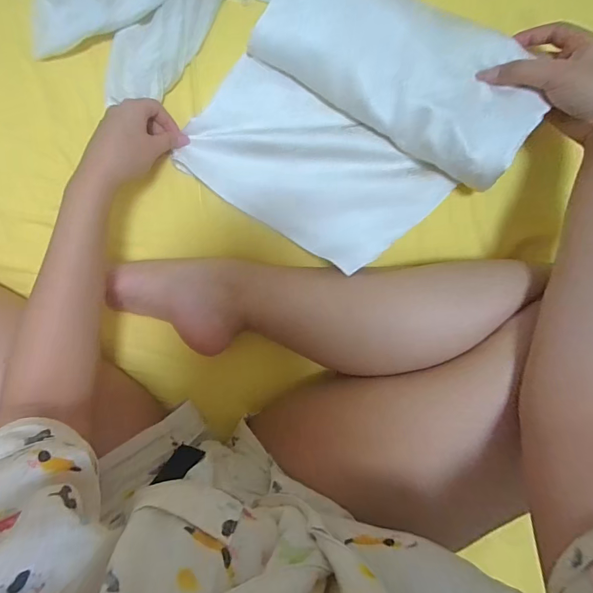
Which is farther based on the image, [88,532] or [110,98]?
[110,98]

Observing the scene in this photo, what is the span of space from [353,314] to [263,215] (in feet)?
0.50

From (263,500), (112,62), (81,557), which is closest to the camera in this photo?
(81,557)

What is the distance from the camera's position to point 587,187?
354mm

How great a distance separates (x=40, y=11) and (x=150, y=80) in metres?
0.17

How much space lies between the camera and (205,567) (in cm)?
23.4

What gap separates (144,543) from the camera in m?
0.23

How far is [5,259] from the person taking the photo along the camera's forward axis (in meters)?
0.43

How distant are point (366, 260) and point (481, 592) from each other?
0.28m

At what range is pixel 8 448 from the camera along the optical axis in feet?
0.87

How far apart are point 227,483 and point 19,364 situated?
232 millimetres

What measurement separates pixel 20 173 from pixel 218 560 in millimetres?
457

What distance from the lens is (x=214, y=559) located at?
0.24 m

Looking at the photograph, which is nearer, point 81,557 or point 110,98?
point 81,557

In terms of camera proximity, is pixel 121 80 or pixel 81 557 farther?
pixel 121 80

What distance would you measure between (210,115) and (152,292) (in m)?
0.21

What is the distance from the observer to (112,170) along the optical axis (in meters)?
0.33

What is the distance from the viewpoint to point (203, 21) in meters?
0.39

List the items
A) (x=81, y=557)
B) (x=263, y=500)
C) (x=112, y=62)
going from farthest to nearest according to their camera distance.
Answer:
(x=112, y=62) > (x=263, y=500) > (x=81, y=557)

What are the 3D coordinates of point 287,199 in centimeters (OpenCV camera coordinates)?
(-1.4, -11.4, 44.2)

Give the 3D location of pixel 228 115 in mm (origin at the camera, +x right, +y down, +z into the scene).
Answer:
(-79, -206, 416)

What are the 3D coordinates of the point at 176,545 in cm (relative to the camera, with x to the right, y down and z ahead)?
(-7.5, 14.8, 23.7)

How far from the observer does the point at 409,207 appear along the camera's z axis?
1.446 feet
